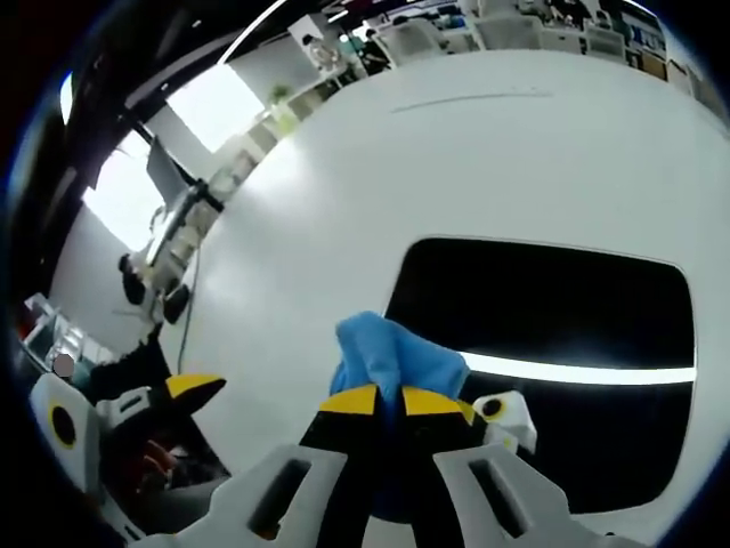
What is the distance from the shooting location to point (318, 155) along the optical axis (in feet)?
1.280

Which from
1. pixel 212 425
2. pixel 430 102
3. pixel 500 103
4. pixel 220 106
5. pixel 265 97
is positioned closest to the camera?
pixel 212 425

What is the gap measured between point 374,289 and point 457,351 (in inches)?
3.12

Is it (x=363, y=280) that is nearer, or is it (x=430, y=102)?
(x=363, y=280)

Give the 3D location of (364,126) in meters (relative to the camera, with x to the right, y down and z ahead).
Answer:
(-0.025, -0.282, 0.379)

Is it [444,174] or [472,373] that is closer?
[472,373]

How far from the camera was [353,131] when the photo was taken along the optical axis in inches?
15.21

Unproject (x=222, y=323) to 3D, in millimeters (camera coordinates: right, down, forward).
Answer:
(-198, 56, 258)

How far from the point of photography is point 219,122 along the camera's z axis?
3.078 metres

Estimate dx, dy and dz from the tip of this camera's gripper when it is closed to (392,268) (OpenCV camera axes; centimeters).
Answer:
(0.0, -6.3, 5.6)

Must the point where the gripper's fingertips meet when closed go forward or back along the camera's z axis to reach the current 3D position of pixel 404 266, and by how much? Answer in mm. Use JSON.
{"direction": "forward", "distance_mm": 46}

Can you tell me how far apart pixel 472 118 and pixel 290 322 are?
332 mm

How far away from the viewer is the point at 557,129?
181 mm

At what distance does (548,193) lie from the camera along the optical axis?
152 mm

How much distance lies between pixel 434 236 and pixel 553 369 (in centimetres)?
12.3

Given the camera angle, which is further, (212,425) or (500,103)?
(500,103)

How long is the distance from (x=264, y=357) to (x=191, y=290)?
33.6cm

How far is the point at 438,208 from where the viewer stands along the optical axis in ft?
0.639

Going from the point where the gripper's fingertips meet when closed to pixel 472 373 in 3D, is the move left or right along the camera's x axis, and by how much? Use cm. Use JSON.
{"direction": "right", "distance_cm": 4.0}

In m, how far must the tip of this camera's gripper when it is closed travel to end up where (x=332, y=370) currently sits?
0.056

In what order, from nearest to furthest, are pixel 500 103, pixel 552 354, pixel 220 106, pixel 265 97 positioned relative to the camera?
pixel 552 354 → pixel 500 103 → pixel 220 106 → pixel 265 97

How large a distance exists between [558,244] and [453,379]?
11.1 cm

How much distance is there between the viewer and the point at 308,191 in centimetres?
32.3

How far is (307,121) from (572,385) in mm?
880

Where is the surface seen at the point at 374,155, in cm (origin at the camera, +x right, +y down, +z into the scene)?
(-0.4, -16.5, 29.3)

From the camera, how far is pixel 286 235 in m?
0.282

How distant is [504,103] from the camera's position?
248 mm
